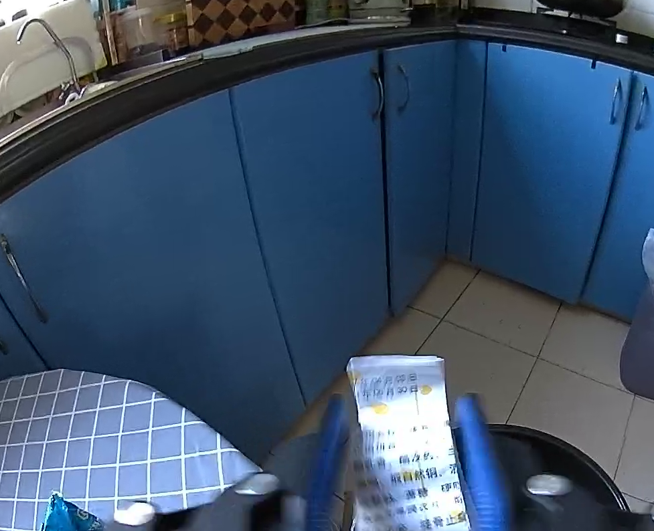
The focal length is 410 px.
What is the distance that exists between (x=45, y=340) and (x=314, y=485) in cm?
46.7

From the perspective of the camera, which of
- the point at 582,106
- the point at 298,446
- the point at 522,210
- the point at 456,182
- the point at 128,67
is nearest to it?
the point at 298,446

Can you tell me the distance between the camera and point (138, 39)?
78.0 cm

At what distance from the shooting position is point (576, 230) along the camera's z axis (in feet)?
3.197

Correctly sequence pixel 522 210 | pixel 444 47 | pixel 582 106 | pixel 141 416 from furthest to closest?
pixel 522 210, pixel 444 47, pixel 582 106, pixel 141 416

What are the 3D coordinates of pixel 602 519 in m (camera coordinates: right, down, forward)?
(0.049, 0.046, 0.052)

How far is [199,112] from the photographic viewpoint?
49.5 centimetres

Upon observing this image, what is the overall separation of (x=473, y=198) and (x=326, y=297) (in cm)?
59.6

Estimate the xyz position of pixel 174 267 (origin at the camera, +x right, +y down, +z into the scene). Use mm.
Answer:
(-209, -1, 539)

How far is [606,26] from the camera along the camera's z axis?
2.781 ft

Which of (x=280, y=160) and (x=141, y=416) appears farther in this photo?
(x=280, y=160)

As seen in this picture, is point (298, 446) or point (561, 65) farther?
point (561, 65)

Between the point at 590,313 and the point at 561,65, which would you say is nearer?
the point at 561,65

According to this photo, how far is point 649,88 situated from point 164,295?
1051mm

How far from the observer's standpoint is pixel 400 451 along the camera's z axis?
0.102m

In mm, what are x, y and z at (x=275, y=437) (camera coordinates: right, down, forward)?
(-123, 370, 848)

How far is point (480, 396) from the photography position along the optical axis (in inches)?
36.30

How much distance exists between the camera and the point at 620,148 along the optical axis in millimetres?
791

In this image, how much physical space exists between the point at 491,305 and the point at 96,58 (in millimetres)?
1249

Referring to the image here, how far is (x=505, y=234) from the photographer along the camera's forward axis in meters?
1.151

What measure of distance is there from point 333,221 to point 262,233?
0.186 metres

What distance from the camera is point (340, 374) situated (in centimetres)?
100.7
